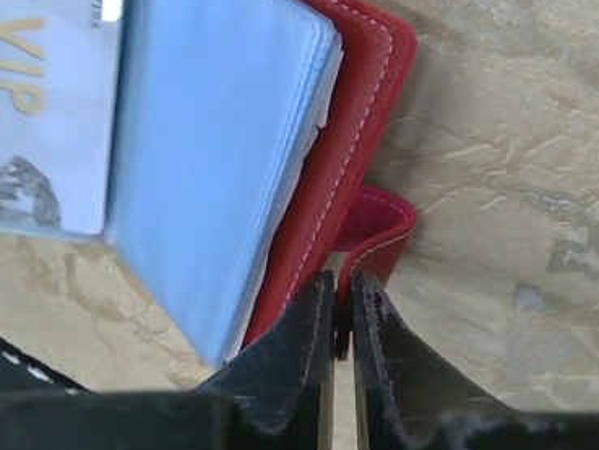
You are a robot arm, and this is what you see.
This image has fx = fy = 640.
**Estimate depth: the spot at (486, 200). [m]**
Close to 0.152 meters.

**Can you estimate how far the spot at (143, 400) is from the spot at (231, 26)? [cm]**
Around 11.4 centimeters, point to point.

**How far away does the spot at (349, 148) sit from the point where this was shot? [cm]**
13.3 centimeters from the camera.

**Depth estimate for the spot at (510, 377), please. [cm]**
Its depth is about 17.0 centimeters.

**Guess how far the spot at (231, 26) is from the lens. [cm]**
It's about 13.6 centimeters away.

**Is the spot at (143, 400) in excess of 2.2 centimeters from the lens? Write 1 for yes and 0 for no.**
1

